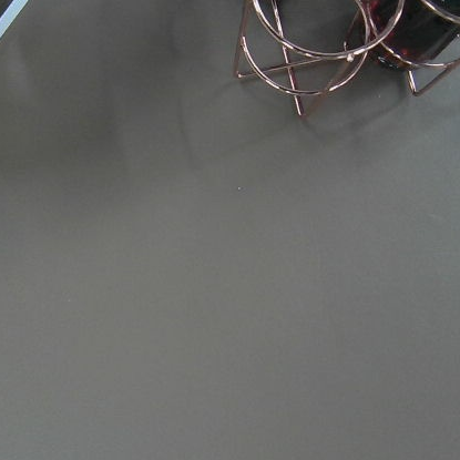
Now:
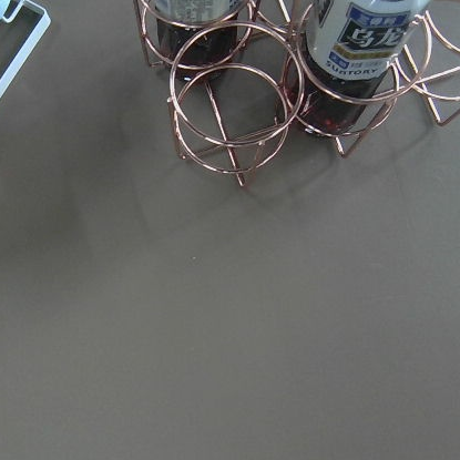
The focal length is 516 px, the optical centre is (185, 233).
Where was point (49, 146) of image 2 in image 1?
[89, 48]
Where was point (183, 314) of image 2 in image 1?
[221, 247]
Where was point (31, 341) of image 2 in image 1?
[54, 260]
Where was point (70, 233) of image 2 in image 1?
[105, 147]
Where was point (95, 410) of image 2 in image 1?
[117, 339]
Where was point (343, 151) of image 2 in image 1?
[415, 88]
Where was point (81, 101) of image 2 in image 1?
[130, 0]
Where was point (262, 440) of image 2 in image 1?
[291, 387]
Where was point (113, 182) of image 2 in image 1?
[158, 95]
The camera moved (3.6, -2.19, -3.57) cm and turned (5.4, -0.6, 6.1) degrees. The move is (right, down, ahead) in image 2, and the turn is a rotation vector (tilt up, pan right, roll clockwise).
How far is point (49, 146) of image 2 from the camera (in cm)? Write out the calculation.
In image 1: (89, 48)
Lens distortion: small
With the camera's turn undone = (89, 48) rotated by (-5.4, 0.6, -6.1) degrees = (81, 112)
Parallax in y = 112 − 146 = -34 px
Pixels from centre = 112 − 233 = -121 px
Depth = (focal length × move down − pixels from centre × move ahead) / parallax = (516 × (-2.19) − (-121) × (-3.57)) / (-34) = (-1130.04 − 431.97) / (-34) = -1562.01 / (-34) = 45.9 cm
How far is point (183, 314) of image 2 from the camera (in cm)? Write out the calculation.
In image 1: (221, 247)
Lens distortion: small
With the camera's turn undone = (221, 247) rotated by (-5.4, 0.6, -6.1) degrees = (231, 292)
Parallax in x = 231 − 183 = 48 px
Pixels from centre = 231 − 185 = 46 px
Depth = (focal length × move right − pixels from centre × move ahead) / parallax = (516 × 3.6 − 46 × (-3.57)) / 48 = (1857.6 − (-164.22)) / 48 = 2021.82 / 48 = 42.1 cm
